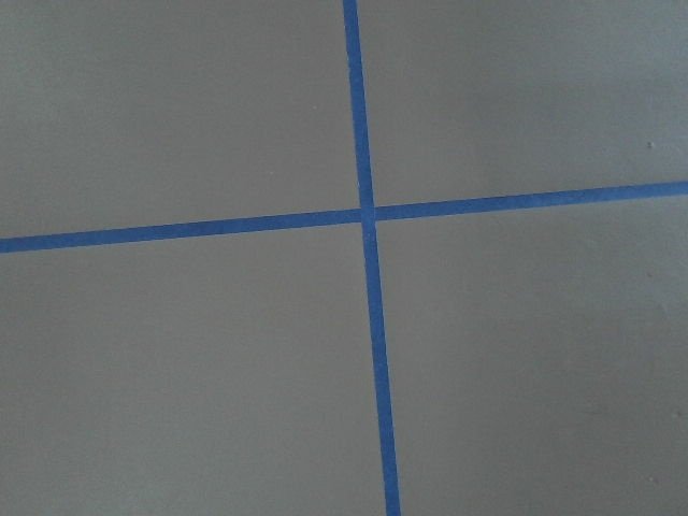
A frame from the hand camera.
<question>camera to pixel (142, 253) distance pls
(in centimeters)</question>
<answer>35.1 cm</answer>
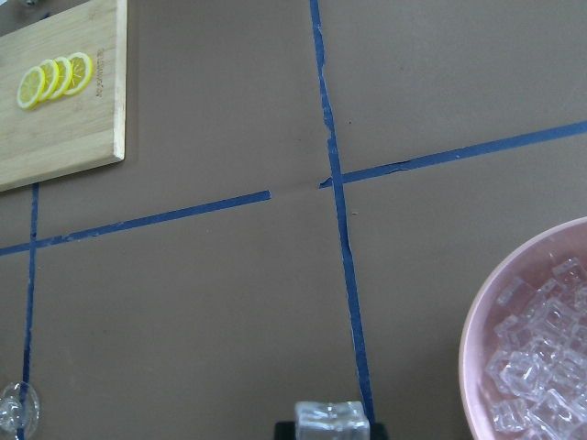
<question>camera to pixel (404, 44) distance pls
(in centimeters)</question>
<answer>43.4 cm</answer>
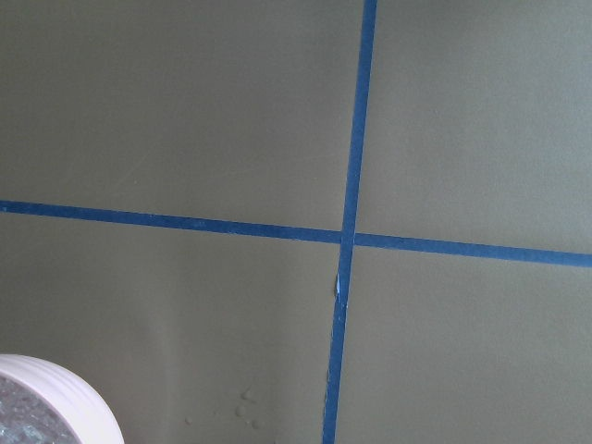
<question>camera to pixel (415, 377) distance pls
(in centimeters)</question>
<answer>33.8 cm</answer>
